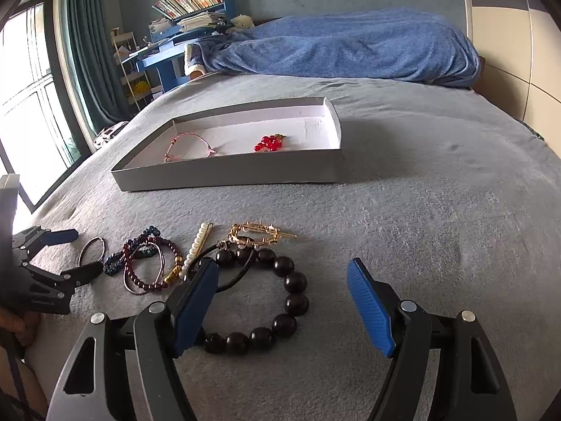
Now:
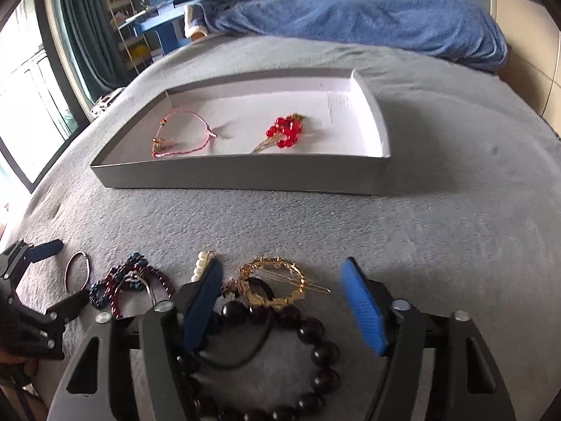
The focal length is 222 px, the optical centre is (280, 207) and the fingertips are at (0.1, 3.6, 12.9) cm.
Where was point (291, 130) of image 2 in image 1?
[273, 145]
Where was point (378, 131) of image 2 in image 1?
[337, 135]
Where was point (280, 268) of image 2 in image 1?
[262, 230]
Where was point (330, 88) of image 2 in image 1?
[307, 115]
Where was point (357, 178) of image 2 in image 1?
[320, 168]
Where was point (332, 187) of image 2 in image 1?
[301, 178]
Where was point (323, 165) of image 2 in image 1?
[292, 160]
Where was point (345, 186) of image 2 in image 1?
[311, 176]
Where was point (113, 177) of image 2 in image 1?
[131, 180]
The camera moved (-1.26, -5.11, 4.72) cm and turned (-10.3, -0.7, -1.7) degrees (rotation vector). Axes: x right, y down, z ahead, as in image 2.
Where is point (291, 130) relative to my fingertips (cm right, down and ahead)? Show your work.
In image 1: (273, 145)
Lens distortion: small
Without the rotation = (273, 145) rotated by (10.3, 0.7, 1.7) degrees = (278, 99)
Shift in y = 99 - 130 = -31 px
Pixels from centre = 99 - 207 = -108 px
Depth = (focal length × move down - pixels from centre × move ahead) / shift = (222 × (-5.11) - (-108) × 4.72) / (-31) = (-1134.42 - (-509.76)) / (-31) = -624.66 / (-31) = 20.2 cm
Right of the camera ≈ 1.0 cm
Down from the camera ≈ -7.4 cm
Offset = (right, down, depth) - fingertips = (1.0, -7.4, 20.2) - (0.1, 3.6, 12.9) = (0.9, -11.0, 7.3) cm
Between the fingers? no
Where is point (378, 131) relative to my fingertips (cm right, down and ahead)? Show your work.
In image 1: (337, 135)
Lens distortion: too large to triangulate
Estimated depth ≈ 16.0 cm
Right of the camera ≈ 7.9 cm
Down from the camera ≈ -6.2 cm
Offset = (right, down, depth) - fingertips = (7.9, -6.2, 16.0) - (0.1, 3.6, 12.9) = (7.8, -9.8, 3.1) cm
Between the fingers? no
